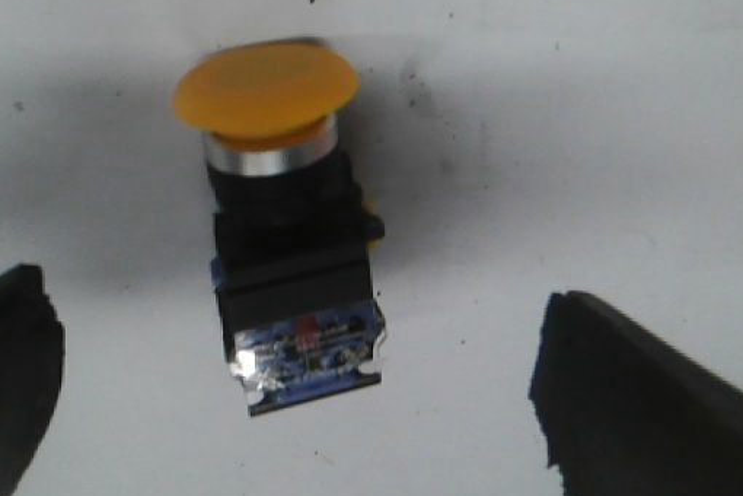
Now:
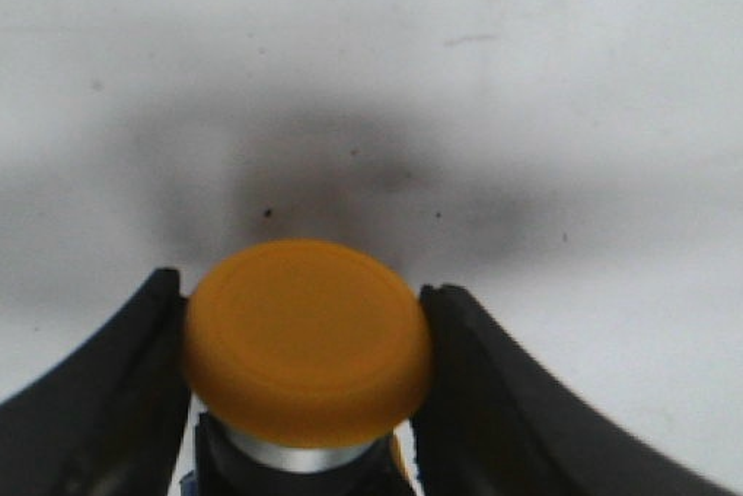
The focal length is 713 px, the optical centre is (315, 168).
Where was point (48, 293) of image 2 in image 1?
[132, 59]
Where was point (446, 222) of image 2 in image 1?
[458, 24]
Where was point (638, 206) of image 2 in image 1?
[618, 22]
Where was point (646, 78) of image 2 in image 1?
out of view
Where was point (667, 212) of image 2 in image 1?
[642, 30]
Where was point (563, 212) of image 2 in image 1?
[554, 22]
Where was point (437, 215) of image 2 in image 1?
[450, 16]
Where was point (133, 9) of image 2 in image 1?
out of view
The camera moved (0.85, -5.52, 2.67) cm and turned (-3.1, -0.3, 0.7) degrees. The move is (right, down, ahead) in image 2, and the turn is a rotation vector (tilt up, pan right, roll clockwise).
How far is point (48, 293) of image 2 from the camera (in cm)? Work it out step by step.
In image 1: (132, 59)
Lens distortion: small
Corrected for the turn = (132, 59) rotated by (3.1, 0.3, -0.7) degrees = (133, 22)
Disparity in y = 22 - 293 = -271 px
Pixels from centre = 22 - 168 = -146 px
Depth = (focal length · move down - pixels from centre · move ahead) / disparity = (713 · (-5.52) - (-146) · 2.67) / (-271) = (-3935.76 - (-389.82)) / (-271) = -3545.94 / (-271) = 13.1 cm
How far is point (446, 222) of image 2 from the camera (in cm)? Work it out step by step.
In image 1: (458, 24)
Lens distortion: small
Corrected for the turn = (458, 24) rotated by (3.1, 0.3, -0.7) degrees = (462, -19)
Disparity in y = -19 - 222 = -241 px
Pixels from centre = -19 - 168 = -187 px
Depth = (focal length · move down - pixels from centre · move ahead) / disparity = (713 · (-5.52) - (-187) · 2.67) / (-241) = (-3935.76 - (-499.29)) / (-241) = -3436.47 / (-241) = 14.3 cm
